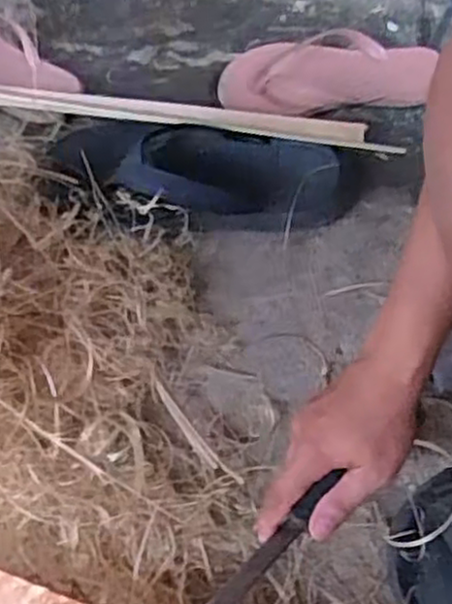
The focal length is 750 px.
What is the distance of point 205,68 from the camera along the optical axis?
829 mm

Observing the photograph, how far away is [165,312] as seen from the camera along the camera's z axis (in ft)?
2.329

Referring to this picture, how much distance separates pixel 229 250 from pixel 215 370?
0.408 feet

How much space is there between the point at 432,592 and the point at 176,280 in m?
0.364

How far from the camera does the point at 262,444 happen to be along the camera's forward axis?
0.653 metres

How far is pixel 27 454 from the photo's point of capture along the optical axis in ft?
2.102

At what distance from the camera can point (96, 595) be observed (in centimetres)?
58.8

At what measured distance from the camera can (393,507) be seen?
0.634 meters

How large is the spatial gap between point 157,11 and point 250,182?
26.4 cm

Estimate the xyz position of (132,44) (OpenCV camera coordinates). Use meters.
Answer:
(-0.098, -0.275, 0.842)

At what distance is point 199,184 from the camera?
2.317 feet

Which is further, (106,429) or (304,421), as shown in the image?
(106,429)

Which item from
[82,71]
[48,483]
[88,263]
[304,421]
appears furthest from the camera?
[82,71]

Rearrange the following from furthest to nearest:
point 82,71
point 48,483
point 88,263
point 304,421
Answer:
point 82,71 > point 88,263 > point 48,483 > point 304,421

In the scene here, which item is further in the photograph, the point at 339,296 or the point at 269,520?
the point at 339,296

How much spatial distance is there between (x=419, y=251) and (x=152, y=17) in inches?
19.12

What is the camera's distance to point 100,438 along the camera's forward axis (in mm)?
645

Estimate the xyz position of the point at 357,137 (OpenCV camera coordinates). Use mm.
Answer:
(128, -158, 729)

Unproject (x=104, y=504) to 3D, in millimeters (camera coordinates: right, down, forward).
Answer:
(-99, 167, 627)

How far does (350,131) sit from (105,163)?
0.775ft

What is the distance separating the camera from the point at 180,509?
0.623m

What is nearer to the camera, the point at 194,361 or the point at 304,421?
the point at 304,421

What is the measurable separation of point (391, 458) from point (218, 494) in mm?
180
